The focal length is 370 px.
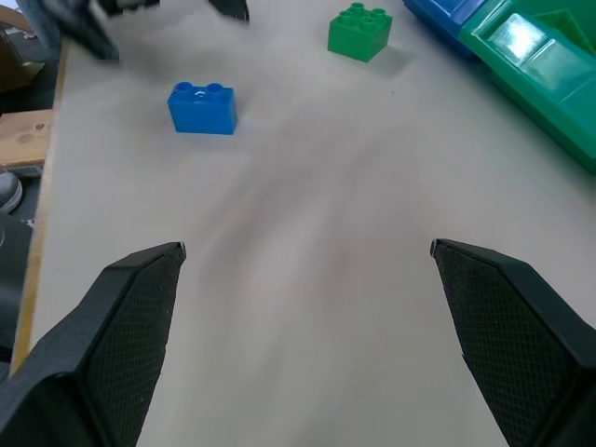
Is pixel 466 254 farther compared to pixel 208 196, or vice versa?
pixel 208 196

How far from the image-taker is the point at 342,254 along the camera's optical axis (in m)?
0.166

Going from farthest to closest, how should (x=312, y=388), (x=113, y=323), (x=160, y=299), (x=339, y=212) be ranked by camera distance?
(x=339, y=212), (x=312, y=388), (x=160, y=299), (x=113, y=323)

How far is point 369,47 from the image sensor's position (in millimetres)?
243

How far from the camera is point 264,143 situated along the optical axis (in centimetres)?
20.3

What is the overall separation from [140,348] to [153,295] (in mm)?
12

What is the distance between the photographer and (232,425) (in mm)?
123

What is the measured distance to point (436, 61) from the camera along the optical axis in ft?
0.838

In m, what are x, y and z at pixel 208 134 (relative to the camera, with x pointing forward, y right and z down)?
(0.204, -0.047, -0.049)

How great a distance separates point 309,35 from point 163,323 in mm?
249

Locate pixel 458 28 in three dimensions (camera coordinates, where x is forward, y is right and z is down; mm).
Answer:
(218, 99, -116)

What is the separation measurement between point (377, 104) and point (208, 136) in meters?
0.106

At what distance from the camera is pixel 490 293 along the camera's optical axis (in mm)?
75

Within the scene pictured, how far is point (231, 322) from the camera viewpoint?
0.478 feet

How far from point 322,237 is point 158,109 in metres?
0.126

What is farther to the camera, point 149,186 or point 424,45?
point 424,45

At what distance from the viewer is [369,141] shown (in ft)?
0.690

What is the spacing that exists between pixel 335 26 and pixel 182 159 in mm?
138

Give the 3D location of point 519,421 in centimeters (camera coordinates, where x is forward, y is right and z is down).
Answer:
(6.6, 4.1, 3.6)

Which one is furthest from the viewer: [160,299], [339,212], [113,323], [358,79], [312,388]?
[358,79]

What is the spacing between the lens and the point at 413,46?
267mm

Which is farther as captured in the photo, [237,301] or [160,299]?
[237,301]

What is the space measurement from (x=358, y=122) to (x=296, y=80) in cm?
5.3
